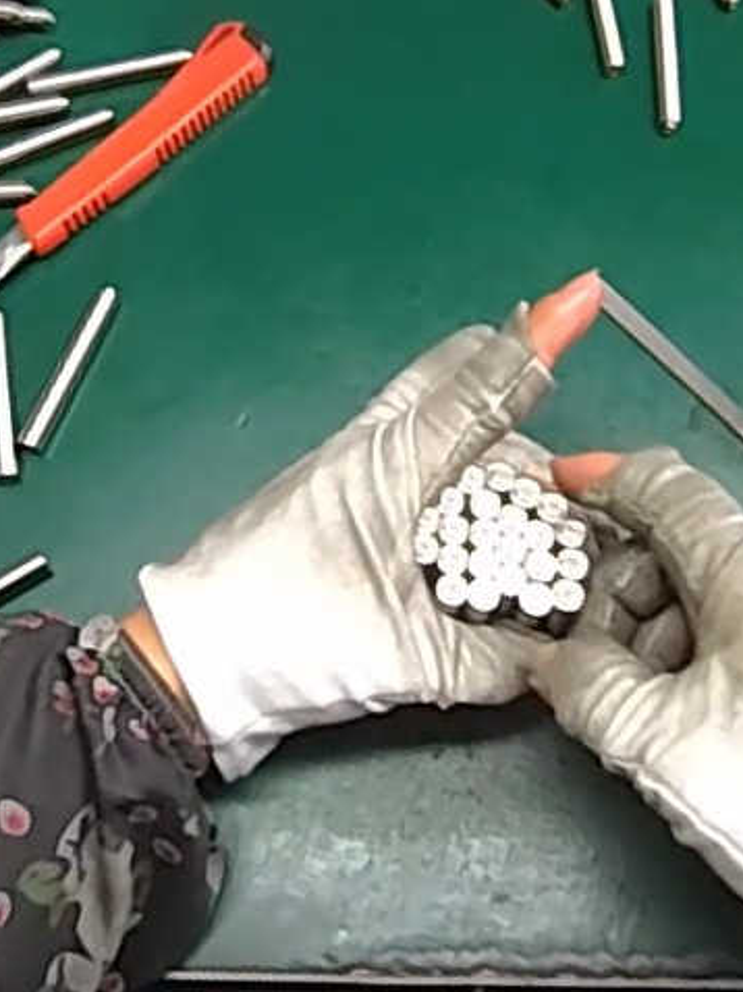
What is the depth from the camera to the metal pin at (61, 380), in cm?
39.1
